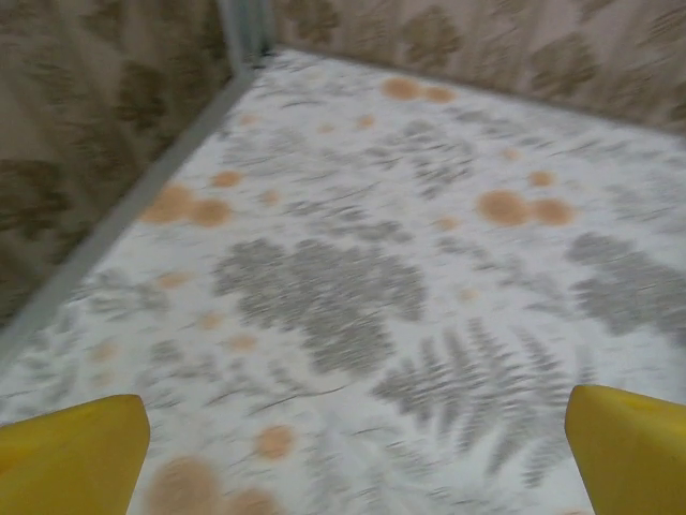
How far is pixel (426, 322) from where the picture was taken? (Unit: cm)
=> About 28.7 cm.
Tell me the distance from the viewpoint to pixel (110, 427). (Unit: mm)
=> About 82 mm.
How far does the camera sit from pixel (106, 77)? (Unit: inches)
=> Depth: 14.0 in.
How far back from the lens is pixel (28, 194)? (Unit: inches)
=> It's 12.6 in away.
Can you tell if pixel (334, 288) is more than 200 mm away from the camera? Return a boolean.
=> true
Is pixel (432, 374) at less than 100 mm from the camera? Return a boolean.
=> false
